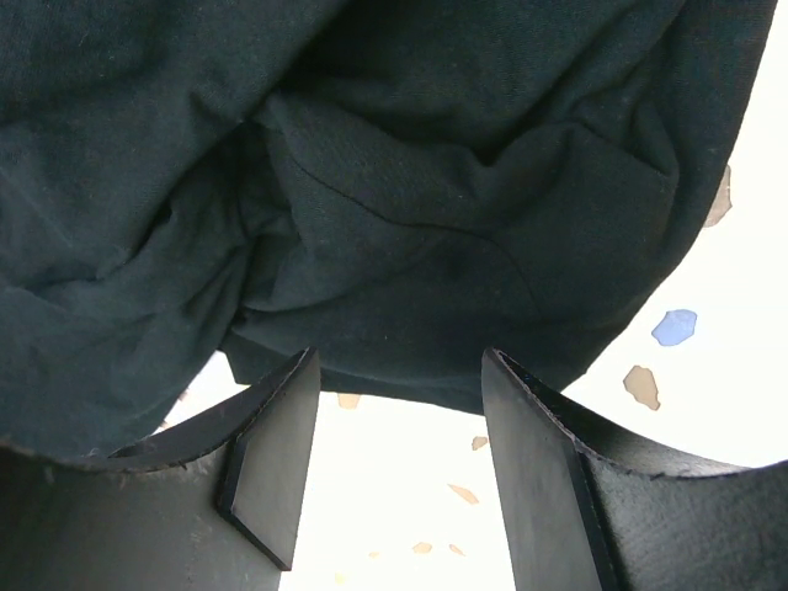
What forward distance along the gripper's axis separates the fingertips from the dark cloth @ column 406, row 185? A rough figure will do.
0.03 metres
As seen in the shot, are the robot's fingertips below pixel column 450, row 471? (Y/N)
N
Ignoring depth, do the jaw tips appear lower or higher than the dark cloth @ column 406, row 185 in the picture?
lower
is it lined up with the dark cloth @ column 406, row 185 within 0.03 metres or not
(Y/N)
N
